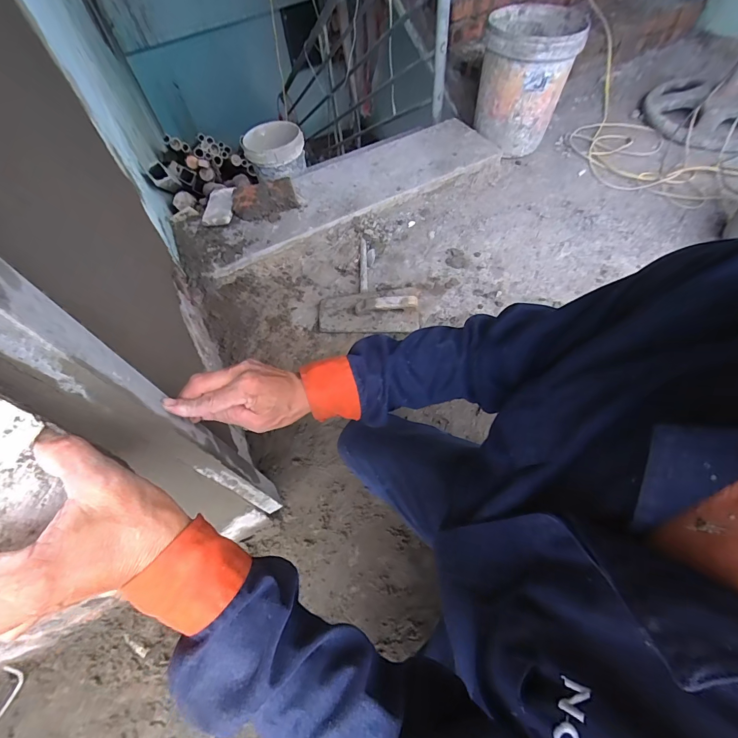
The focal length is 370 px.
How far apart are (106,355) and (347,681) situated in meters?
0.306

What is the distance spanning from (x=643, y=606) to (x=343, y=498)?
28.03 inches

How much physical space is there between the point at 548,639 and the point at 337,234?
47.08 inches

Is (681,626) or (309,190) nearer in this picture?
(681,626)

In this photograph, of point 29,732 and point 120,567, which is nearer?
point 120,567

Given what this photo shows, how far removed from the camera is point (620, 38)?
147.2 cm

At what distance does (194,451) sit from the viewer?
0.404 metres

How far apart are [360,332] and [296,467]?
40.9 centimetres

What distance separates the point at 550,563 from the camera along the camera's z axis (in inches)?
10.18

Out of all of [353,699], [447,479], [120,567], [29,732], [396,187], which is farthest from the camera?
[396,187]

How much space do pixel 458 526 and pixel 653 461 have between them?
9.37 inches

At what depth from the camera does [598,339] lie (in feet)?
0.909

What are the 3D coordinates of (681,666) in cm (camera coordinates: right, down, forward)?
(11.4, 10.9, 13.6)

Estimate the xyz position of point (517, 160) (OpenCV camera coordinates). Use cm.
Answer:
(53.8, -75.4, 137.1)

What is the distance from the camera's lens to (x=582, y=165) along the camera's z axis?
131.3 cm

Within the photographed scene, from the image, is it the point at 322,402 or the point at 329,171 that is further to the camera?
the point at 329,171

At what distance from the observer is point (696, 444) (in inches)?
6.80

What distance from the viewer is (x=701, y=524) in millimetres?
173

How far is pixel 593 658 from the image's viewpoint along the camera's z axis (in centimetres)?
19.3

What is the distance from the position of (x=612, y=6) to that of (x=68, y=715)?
2.610 m

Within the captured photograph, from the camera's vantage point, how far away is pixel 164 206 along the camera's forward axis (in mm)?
1298

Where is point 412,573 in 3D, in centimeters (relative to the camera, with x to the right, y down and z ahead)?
(8.7, 40.8, 73.6)

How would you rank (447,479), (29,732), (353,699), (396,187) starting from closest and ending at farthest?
(353,699) → (447,479) → (29,732) → (396,187)
